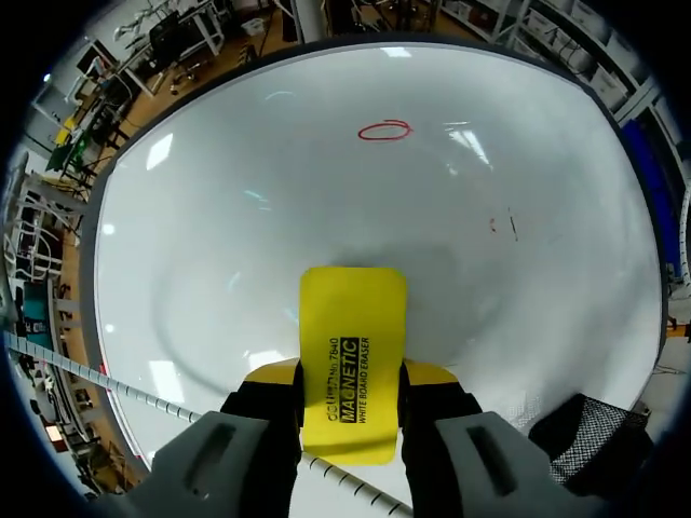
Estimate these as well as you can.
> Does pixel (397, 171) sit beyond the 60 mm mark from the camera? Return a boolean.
true
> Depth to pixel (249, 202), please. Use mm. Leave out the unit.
142
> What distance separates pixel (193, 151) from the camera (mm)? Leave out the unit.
157
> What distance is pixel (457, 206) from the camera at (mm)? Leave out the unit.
131
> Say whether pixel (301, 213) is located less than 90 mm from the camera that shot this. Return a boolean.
false
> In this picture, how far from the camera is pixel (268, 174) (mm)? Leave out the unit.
144
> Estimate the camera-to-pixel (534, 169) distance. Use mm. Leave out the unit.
132
